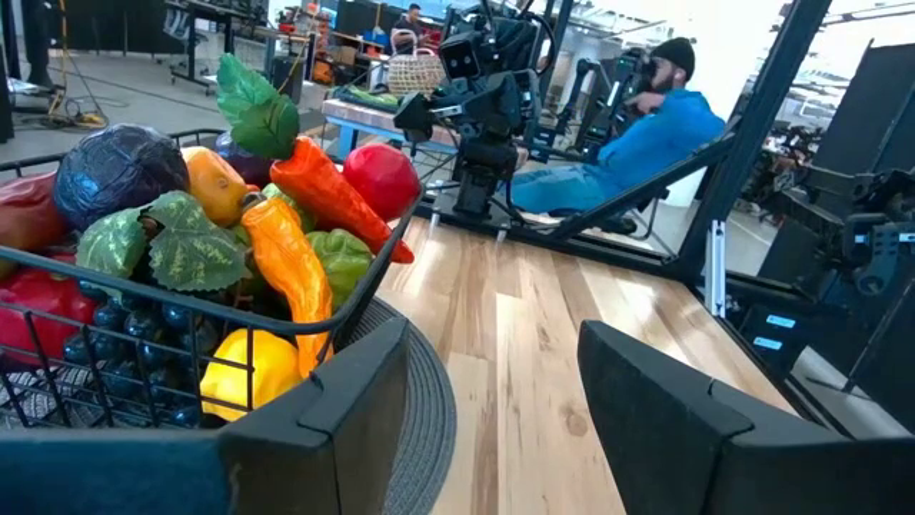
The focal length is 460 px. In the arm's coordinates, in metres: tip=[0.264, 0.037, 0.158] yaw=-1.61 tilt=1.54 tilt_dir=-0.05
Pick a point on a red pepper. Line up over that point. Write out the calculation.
Red pepper: at (39, 291)
Where the gripper would land: below the picture
Error right in the picture ≈ -0.200 m
Error up in the picture ≈ 0.105 m
Picture right, in the arm's axes = (cos(yaw), sin(yaw)) = (cos(-1.61), sin(-1.61)) = (-0.039, -0.999)
Picture up, in the arm's axes = (-sin(yaw), cos(yaw)) = (0.999, -0.039)
Move = error right × picture right + error up × picture up = -0.200 × (-0.039, -0.999) + 0.105 × (0.999, -0.039) = (0.113, 0.196) m
Target = tip + move = (0.264, 0.037) + (0.113, 0.196) = (0.377, 0.233) m
Distance to move = √(0.113² + 0.196²) = 0.226 m
Lined up to begin with (within 0.02 m)? 0.226 ≥ 0.02, so no
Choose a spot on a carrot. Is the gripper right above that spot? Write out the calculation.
Carrot: at (306, 176)
Where the gripper would land: below the picture
Error right in the picture ≈ -0.108 m
Error up in the picture ≈ 0.209 m
Picture right, in the arm's axes = (cos(yaw), sin(yaw)) = (cos(-1.61), sin(-1.61)) = (-0.039, -0.999)
Picture up, in the arm's axes = (-sin(yaw), cos(yaw)) = (0.999, -0.039)
Move = error right × picture right + error up × picture up = -0.108 × (-0.039, -0.999) + 0.209 × (0.999, -0.039) = (0.213, 0.100) m
Target = tip + move = (0.264, 0.037) + (0.213, 0.100) = (0.477, 0.137) m
Distance to move = √(0.213² + 0.100²) = 0.235 m
Lined up (within 0.02 m)? 0.235 ≥ 0.02, so no
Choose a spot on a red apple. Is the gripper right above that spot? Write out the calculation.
Red apple: at (379, 172)
Where the gripper would land: below the picture
Error right in the picture ≈ -0.070 m
Error up in the picture ≈ 0.275 m
Picture right, in the arm's axes = (cos(yaw), sin(yaw)) = (cos(-1.61), sin(-1.61)) = (-0.039, -0.999)
Picture up, in the arm's axes = (-sin(yaw), cos(yaw)) = (0.999, -0.039)
Move = error right × picture right + error up × picture up = -0.070 × (-0.039, -0.999) + 0.275 × (0.999, -0.039) = (0.277, 0.059) m
Target = tip + move = (0.264, 0.037) + (0.277, 0.059) = (0.541, 0.096) m
Distance to move = √(0.277² + 0.059²) = 0.283 m
Lined up (within 0.02 m)? 0.283 ≥ 0.02, so no
